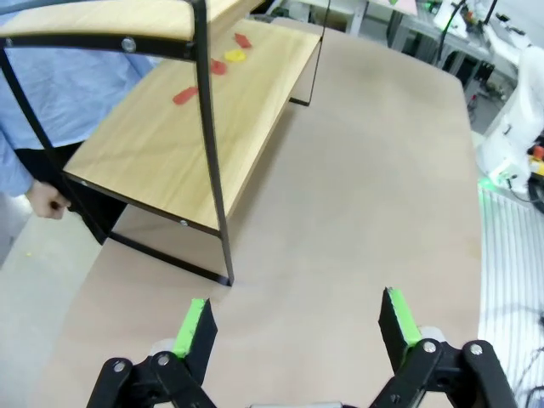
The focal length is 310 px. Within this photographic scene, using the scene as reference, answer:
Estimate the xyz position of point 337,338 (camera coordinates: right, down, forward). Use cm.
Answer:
(8.7, 17.3, 37.9)

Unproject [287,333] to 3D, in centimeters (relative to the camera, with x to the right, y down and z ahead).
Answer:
(2.0, 16.3, 37.9)

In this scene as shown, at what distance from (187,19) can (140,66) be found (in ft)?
1.679

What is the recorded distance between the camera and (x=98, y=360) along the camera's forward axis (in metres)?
0.329

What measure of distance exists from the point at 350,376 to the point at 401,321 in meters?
0.309

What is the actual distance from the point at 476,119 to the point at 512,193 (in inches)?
67.77

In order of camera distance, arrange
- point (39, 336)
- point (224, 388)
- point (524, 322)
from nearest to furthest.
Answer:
point (224, 388), point (524, 322), point (39, 336)

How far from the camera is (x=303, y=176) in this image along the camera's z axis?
0.510 metres

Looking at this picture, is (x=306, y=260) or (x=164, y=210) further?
(x=306, y=260)

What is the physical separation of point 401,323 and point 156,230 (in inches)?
15.79

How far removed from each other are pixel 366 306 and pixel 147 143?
1.158ft

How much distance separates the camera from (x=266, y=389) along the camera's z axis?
1.109ft

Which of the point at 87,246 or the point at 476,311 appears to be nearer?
the point at 476,311

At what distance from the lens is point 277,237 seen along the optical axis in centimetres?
44.9

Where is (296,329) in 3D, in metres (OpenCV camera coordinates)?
(0.032, 0.158, 0.382)

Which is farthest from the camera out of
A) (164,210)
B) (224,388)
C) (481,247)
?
(481,247)

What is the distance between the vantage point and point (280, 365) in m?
0.356

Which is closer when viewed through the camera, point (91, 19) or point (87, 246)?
point (91, 19)

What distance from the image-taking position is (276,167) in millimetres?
515

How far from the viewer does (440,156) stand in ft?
1.872

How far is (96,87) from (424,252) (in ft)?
2.094

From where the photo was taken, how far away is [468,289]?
1.395ft

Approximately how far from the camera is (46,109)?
0.406m
